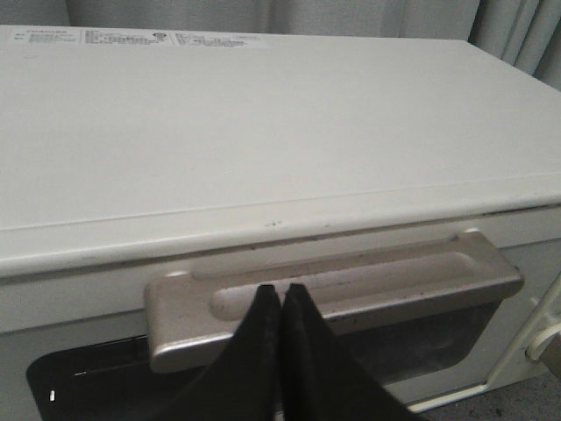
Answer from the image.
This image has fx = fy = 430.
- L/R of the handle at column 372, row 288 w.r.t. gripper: right
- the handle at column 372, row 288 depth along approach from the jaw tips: 2.7 centimeters
